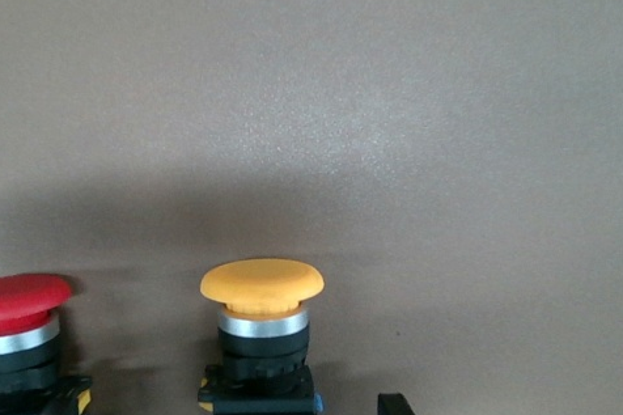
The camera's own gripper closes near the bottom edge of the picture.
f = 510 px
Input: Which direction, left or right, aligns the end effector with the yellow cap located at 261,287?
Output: right
